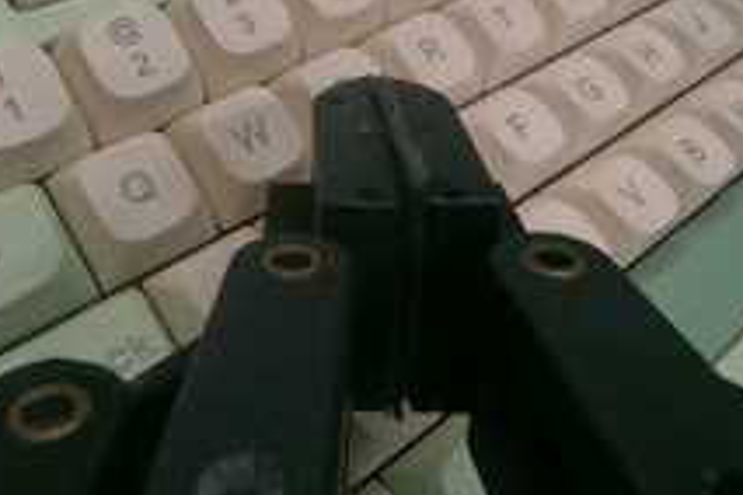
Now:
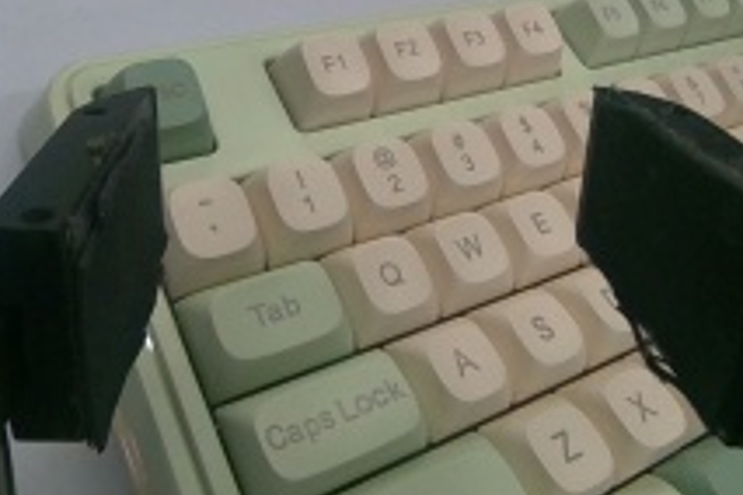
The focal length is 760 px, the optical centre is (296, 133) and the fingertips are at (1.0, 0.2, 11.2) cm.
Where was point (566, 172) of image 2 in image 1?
[385, 20]
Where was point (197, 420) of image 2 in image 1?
out of view
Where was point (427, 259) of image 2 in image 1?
[189, 159]
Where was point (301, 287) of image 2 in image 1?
[3, 226]
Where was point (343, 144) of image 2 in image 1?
[76, 20]
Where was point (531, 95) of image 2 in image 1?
out of view
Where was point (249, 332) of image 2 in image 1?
out of view
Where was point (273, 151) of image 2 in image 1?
out of view
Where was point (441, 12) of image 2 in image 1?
out of view
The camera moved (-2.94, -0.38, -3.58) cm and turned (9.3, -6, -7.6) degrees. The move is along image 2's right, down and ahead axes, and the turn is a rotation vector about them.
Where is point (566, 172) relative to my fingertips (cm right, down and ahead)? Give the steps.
Same point in image 1: (385, 20)
Lens distortion: small
Corrected for the turn = (385, 20) rotated by (-9.3, 6, 7.6) degrees = (472, 161)
Disparity in x = 472 - 566 = -94 px
Pixels from centre = 472 - 296 = 176 px
Depth = (focal length · move right - pixels from centre · move ahead) / disparity = (760 · (-2.94) - 176 · (-3.58)) / (-94) = (-2234.4 - (-630.08)) / (-94) = -1604.32 / (-94) = 17.1 cm
Right of the camera = (x - centre x) · depth / focal length = (566 - 296) · 17.1 / 760 = 6.1 cm
Down from the camera = (y - centre y) · depth / focal length = (172 - 133) · 17.1 / 760 = 0.9 cm
Offset = (right, down, depth) - fingertips = (6.1, 0.9, 17.1) - (1.0, 0.2, 11.2) = (5.1, 0.7, 5.9) cm
Between the fingers? no
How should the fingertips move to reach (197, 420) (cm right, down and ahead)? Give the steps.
Same point in image 1: out of view, so can't triangulate
Estimated depth ≈ 11.8 cm
Right of the camera = (x - centre x) · depth / focal length = (197 - 296) · 11.8 / 760 = -1.5 cm
Down from the camera = (y - centre y) · depth / focal length = (420 - 133) · 11.8 / 760 = 4.5 cm
Offset = (right, down, depth) - fingertips = (-1.5, 4.5, 11.8) - (1.0, 0.2, 11.2) = (-2.5, 4.3, 0.6) cm
Between the fingers? no
